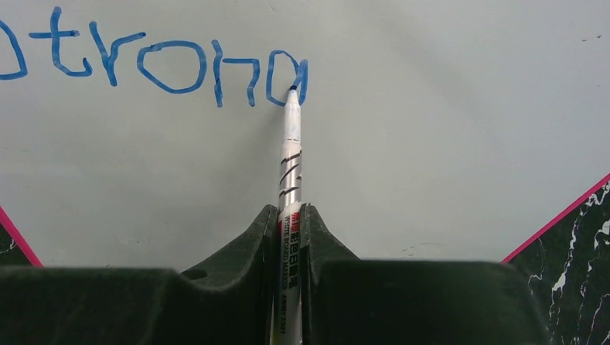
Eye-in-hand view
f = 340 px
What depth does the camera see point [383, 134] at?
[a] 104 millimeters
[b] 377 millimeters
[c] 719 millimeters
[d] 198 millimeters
d
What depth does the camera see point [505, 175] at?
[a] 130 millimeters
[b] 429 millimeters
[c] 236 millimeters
c
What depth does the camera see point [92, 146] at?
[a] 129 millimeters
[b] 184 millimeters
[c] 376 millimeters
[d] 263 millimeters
b
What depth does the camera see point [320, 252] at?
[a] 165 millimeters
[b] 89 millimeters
b
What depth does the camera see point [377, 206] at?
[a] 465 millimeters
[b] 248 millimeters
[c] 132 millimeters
b
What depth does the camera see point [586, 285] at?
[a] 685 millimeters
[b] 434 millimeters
b
